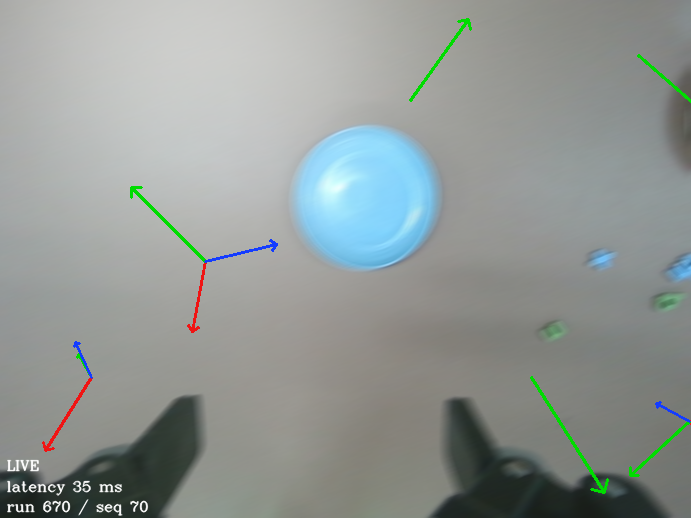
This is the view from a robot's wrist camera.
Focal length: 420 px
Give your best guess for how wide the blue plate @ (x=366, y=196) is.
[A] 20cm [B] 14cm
[A]

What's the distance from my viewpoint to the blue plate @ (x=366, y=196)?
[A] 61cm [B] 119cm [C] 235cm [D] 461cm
[A]

